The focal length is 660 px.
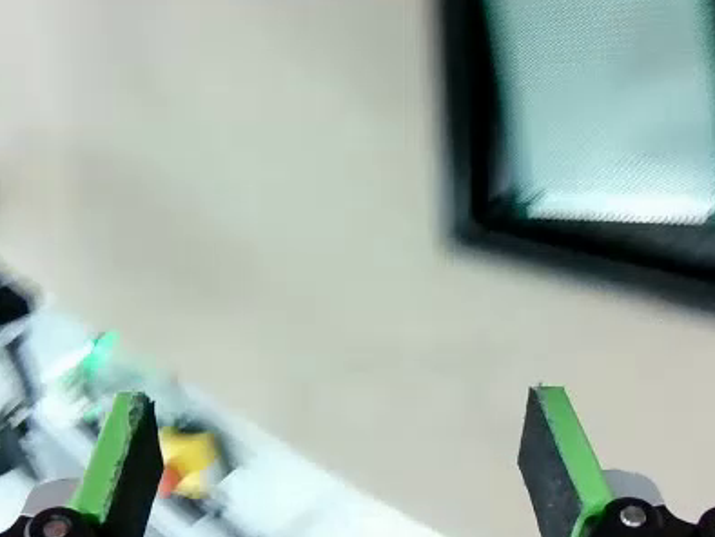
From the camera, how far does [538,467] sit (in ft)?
0.404

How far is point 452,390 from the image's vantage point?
0.329 m

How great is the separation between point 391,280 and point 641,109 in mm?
158

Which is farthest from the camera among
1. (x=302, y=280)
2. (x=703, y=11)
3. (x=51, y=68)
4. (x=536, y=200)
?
(x=51, y=68)

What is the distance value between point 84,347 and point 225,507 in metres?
0.321

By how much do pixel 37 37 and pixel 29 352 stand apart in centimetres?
56.3

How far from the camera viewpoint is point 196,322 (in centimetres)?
46.1

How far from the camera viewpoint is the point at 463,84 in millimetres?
229

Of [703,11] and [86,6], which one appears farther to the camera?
[86,6]

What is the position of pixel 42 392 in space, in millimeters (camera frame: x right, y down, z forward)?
(-472, 194, 896)

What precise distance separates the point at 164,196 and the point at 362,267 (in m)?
0.169

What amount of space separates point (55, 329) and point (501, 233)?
84.7 cm

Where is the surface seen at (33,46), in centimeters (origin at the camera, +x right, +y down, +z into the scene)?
(-27.3, -18.6, 48.0)

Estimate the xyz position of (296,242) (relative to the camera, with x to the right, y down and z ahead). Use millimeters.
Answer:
(-34, -15, 362)

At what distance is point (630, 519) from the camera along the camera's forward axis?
0.300 ft

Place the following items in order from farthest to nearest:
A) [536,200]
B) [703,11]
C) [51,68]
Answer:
[51,68], [536,200], [703,11]

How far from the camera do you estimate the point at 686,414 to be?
0.248 m

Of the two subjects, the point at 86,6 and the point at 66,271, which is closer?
the point at 86,6

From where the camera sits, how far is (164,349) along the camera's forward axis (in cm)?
51.2

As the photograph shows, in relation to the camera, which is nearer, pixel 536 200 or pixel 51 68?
pixel 536 200

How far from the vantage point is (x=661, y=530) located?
9.1 cm

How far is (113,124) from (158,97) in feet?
0.225

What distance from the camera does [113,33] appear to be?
40.1cm
